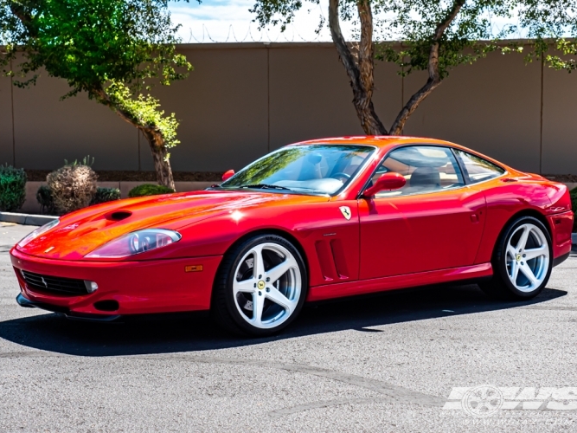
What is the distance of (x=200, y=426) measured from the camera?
159 inches

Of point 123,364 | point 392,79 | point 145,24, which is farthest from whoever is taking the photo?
point 392,79

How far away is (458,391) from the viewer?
461cm

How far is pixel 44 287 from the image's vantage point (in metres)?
5.72

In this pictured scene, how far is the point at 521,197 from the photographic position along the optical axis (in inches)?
284

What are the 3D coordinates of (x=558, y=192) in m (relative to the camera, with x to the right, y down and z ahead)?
(2.39, -0.21, 7.63)

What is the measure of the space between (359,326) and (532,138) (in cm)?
1294

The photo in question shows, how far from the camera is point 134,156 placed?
62.9ft

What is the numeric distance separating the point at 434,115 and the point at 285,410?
14.7 metres

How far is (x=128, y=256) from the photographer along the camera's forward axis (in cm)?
538

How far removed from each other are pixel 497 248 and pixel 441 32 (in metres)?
9.10

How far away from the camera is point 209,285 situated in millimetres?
5520

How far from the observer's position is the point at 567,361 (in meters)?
5.24

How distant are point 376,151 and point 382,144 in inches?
7.1

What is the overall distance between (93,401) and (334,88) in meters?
14.8

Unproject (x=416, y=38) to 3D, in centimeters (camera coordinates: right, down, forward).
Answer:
(234, -325, 1581)

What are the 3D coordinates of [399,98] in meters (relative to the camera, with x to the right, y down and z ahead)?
(2.37, -2.52, 18.46)

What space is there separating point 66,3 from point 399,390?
11057 millimetres

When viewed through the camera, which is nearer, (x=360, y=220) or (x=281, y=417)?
(x=281, y=417)

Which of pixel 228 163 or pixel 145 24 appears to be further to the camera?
pixel 228 163

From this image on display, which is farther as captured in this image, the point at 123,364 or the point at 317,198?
the point at 317,198

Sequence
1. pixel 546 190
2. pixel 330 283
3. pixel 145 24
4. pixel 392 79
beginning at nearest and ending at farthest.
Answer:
pixel 330 283 → pixel 546 190 → pixel 145 24 → pixel 392 79

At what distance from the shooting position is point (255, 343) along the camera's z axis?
18.6 ft
